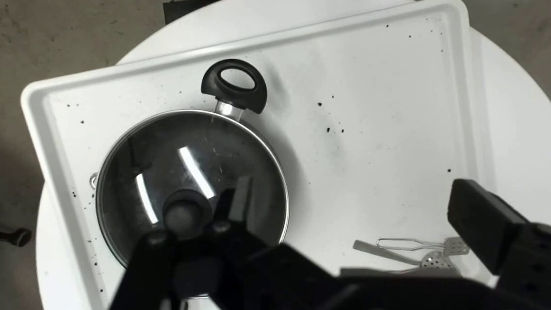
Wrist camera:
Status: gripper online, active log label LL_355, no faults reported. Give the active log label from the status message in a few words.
LL_355
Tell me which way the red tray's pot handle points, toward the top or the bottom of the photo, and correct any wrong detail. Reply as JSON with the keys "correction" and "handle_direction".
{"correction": "The tray is white, not red.", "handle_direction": "top"}
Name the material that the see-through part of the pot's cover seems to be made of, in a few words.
Clear glass
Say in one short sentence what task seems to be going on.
The gripper seems to be reaching for the lid of a pot.
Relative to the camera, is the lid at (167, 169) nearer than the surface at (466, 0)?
Yes
